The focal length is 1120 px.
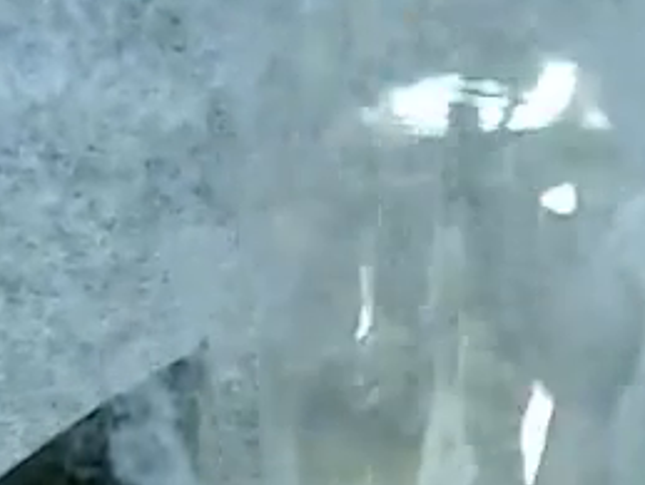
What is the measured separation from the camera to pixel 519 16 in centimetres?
11.7

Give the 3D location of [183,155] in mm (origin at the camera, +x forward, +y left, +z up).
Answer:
(129, 16, 10)

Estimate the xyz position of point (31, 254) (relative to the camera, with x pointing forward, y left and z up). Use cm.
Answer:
(14.0, 3.7, -0.2)

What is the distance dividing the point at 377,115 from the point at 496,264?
0.94 inches

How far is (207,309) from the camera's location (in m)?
0.143

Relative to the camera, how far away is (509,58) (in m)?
0.119

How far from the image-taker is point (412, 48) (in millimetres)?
118

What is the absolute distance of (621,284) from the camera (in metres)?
0.140

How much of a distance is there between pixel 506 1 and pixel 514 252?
3.0 centimetres

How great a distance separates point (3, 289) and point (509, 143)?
67 mm

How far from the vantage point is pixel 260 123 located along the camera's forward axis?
126 millimetres

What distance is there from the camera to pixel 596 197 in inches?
5.16

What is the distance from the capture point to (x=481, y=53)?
0.118 metres

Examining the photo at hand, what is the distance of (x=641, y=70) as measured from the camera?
122mm

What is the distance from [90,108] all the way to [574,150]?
2.13 inches

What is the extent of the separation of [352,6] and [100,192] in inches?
1.53

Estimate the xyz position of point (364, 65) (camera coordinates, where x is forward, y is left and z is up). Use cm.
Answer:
(12.0, -0.4, 1.9)

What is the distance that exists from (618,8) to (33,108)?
2.52 inches
